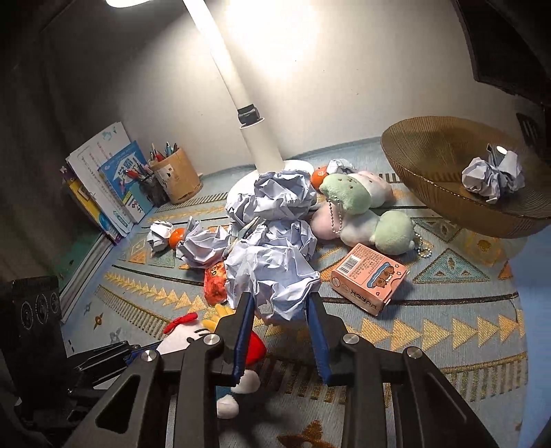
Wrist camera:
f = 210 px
Query: For this image, determine the depth of the point at (386,408). (Unit: cm) Tell me briefly.
Result: Along the camera's viewing axis, the point at (386,408) is 10cm out.
Query: Answer this for the image: the point at (148,176) closer to the camera than the point at (373,121)?
Result: no
Query: How long would a straight line from the point at (373,179) to the point at (387,140) be? (Unit: cm) Tell me briefly.
Result: The straight-line distance between the point at (373,179) and the point at (387,140) is 7cm.
Query: Taking 10cm as the threshold, is the point at (148,285) beyond it from the camera?
Result: yes
Query: Looking at this photo, what's the depth of the point at (373,179)? (Unit: cm) Tell me briefly.
Result: Measured from the camera, the point at (373,179) is 22cm away.
Query: From where this photo was taken, how far away is the point at (441,140)? (Unit: cm) Tell me briefly.
Result: The camera sees the point at (441,140) at a depth of 25cm.
